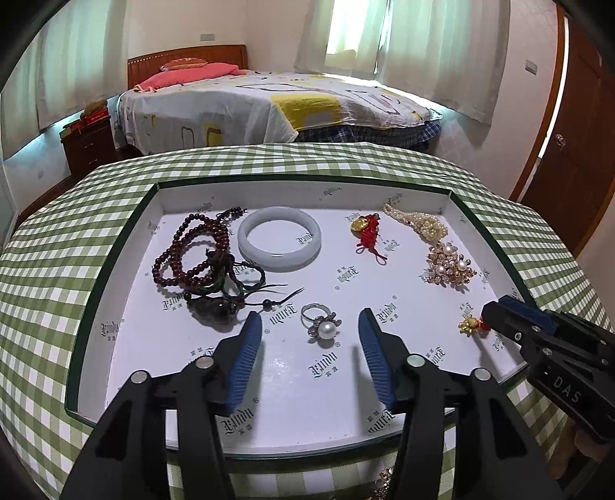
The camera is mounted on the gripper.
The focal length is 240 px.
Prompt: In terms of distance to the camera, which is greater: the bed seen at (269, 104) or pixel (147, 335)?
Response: That's the bed seen at (269, 104).

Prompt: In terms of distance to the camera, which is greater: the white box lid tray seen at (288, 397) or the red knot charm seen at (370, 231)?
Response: That's the red knot charm.

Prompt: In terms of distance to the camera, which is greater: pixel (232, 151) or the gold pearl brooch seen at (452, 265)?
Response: That's pixel (232, 151).

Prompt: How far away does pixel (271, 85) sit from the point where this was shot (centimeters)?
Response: The camera is 59.5 centimeters from pixel (271, 85).

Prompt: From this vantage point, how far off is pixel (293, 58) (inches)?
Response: The depth is 64.2 inches.

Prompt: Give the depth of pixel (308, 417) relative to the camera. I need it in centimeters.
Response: Close to 10.5 centimeters.

